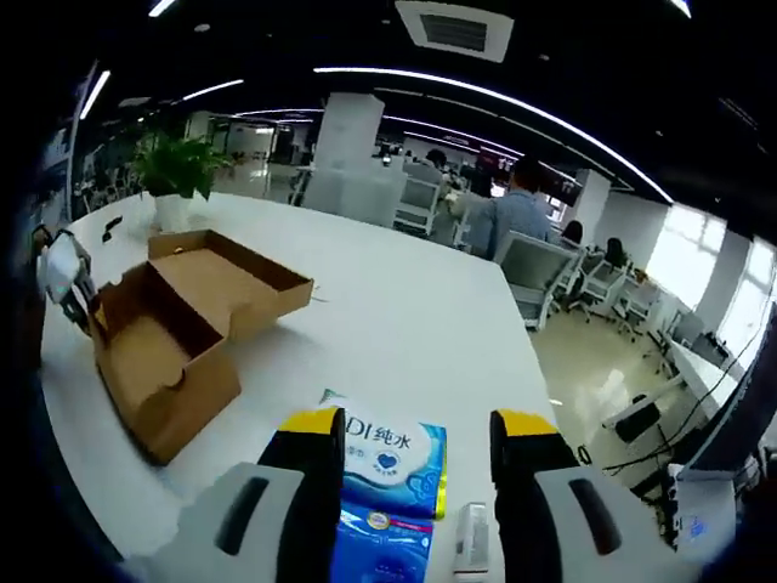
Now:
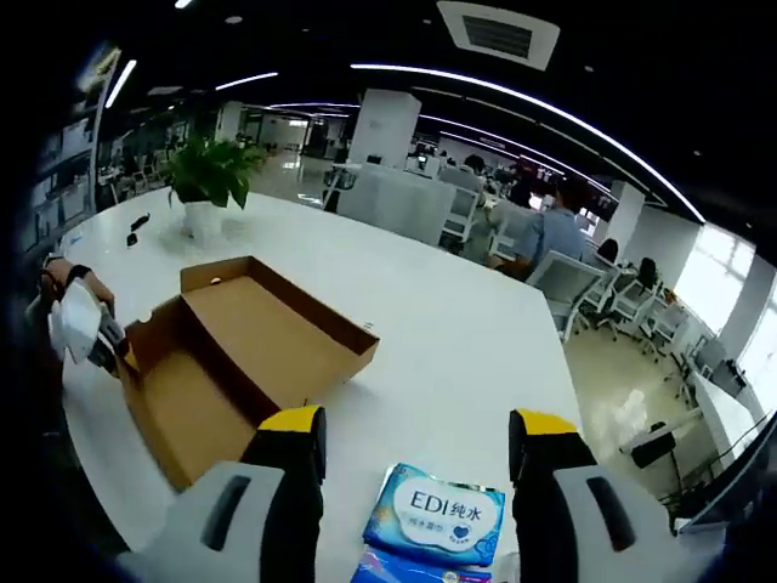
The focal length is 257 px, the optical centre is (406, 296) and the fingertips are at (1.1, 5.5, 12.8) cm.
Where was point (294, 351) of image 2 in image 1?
[240, 297]
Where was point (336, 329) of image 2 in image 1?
[280, 280]
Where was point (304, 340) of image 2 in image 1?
[252, 290]
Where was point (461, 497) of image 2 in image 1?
[389, 423]
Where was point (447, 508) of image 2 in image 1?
[370, 432]
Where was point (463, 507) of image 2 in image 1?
[389, 432]
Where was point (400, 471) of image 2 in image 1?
[324, 396]
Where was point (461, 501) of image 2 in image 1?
[388, 426]
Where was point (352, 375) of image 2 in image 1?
[288, 312]
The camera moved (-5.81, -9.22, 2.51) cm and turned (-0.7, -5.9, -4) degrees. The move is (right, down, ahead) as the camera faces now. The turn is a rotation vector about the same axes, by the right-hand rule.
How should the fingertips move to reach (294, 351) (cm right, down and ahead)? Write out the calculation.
In image 1: (240, 297)
Lens distortion: too large to triangulate
Depth ≈ 31.2 cm
Right of the camera ≈ -14.9 cm
Down from the camera ≈ 7.4 cm
From the fingertips = (right, down, depth) - fingertips = (-14.9, 7.4, 31.2) - (1.1, 5.5, 12.8) = (-16.0, 1.9, 18.4) cm
Is that point where the fingertips would close? no
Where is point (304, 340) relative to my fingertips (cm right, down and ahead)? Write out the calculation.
In image 1: (252, 290)
Lens distortion: too large to triangulate
Depth ≈ 33.9 cm
Right of the camera ≈ -14.5 cm
Down from the camera ≈ 6.3 cm
From the fingertips = (right, down, depth) - fingertips = (-14.5, 6.3, 33.9) - (1.1, 5.5, 12.8) = (-15.6, 0.8, 21.1) cm
Is that point where the fingertips would close? no
